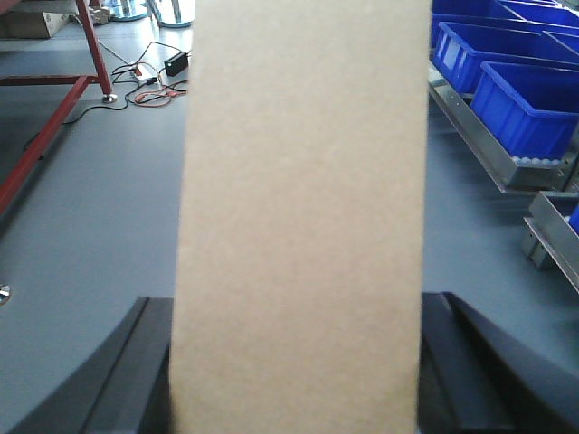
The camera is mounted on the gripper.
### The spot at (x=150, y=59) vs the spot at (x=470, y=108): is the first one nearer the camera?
No

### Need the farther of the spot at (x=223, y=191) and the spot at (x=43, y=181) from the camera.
The spot at (x=43, y=181)

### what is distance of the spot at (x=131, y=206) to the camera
1.86 metres

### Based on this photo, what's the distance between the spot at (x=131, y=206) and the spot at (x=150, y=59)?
1.62 metres

